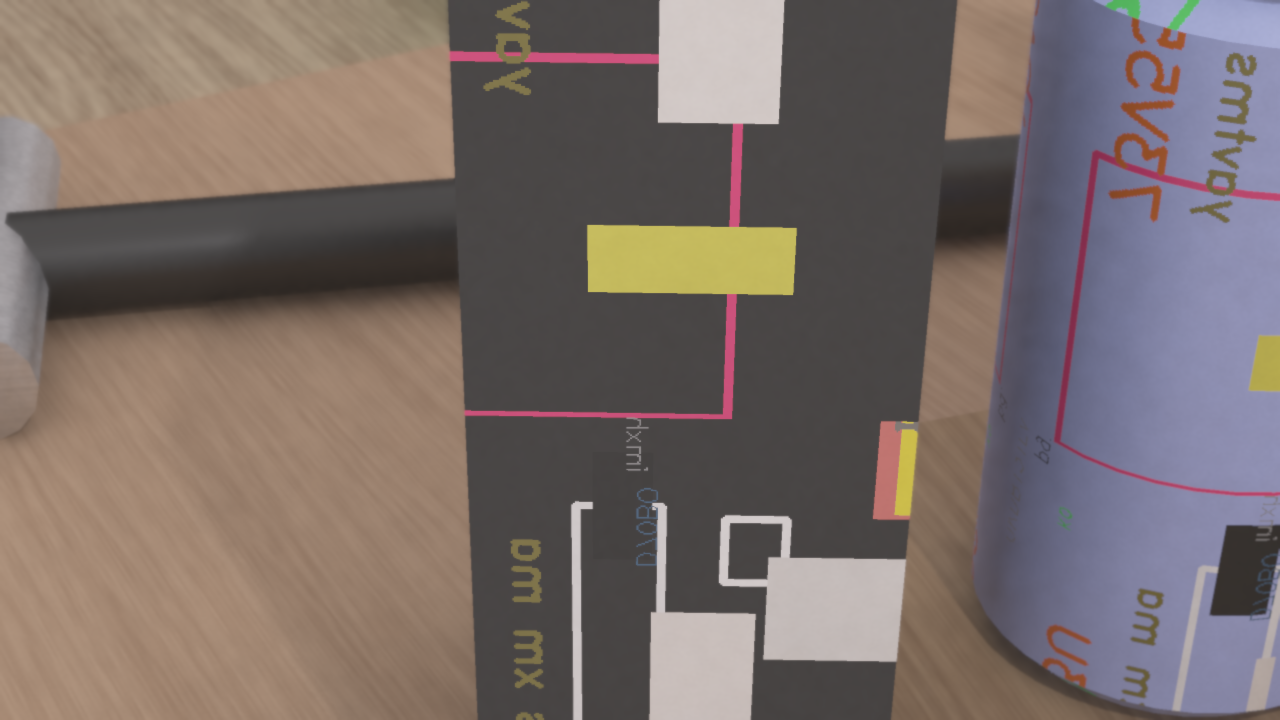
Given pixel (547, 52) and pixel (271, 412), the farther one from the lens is pixel (271, 412).
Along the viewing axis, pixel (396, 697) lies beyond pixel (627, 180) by 0.12 m.
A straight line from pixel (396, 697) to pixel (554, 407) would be 0.12 m long.
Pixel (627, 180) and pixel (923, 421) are 0.21 m apart.
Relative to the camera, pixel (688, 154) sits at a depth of 0.25 m.
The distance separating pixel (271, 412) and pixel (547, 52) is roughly 0.22 m.
